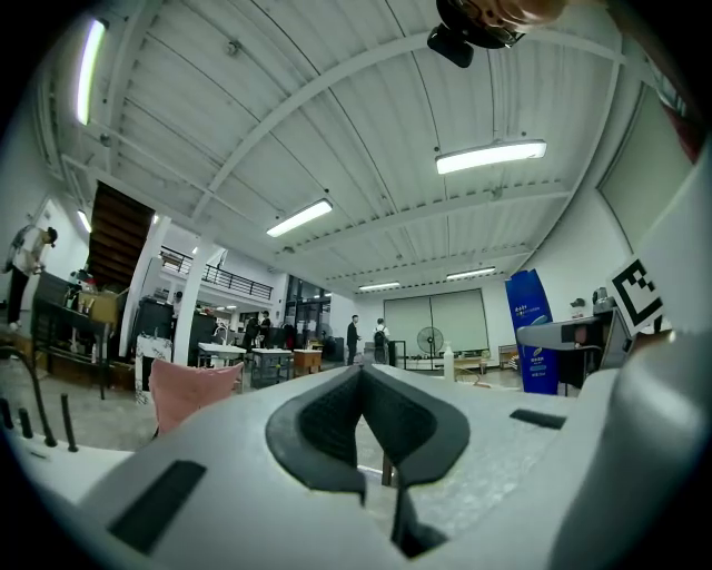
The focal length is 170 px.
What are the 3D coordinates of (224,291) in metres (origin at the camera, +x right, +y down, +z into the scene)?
(-5.780, 0.445, 6.223)

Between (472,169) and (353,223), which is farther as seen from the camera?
(353,223)

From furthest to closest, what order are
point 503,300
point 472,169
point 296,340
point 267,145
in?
point 296,340 → point 503,300 → point 472,169 → point 267,145

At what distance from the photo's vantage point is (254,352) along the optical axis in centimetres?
285.9

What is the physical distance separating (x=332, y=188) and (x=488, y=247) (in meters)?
3.49

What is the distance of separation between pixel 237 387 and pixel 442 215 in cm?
445.0

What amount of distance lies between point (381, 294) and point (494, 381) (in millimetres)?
4326

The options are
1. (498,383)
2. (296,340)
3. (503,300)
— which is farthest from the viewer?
(296,340)

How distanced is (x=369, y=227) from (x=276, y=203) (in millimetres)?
1485

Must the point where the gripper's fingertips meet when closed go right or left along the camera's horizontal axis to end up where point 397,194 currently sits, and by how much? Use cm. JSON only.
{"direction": "right", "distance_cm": 54.1}

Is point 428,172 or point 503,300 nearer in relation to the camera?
point 428,172

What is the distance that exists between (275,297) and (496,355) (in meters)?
8.11

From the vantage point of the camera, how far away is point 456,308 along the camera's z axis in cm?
499.0

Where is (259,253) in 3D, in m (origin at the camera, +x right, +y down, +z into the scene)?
(-2.151, -0.613, 3.403)

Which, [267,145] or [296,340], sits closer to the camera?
[267,145]

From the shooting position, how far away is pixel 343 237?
2.83 m

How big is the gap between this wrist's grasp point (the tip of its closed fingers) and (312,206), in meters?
2.13

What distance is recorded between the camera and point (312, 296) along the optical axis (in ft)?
21.31

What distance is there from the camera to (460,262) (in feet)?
11.69

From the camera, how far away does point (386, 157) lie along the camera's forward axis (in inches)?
63.00

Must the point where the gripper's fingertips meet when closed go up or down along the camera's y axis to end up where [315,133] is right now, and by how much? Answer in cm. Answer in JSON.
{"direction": "up", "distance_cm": 152.4}

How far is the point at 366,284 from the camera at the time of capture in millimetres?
5191

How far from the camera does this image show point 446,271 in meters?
4.42

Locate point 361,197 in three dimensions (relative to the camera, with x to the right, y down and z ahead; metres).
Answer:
(0.054, -1.153, 2.188)

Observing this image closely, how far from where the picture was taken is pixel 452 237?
297.0 cm

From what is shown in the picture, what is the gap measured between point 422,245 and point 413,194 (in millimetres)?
1413

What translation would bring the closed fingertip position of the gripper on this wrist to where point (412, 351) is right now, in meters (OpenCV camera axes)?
(1.825, 2.291, 5.112)
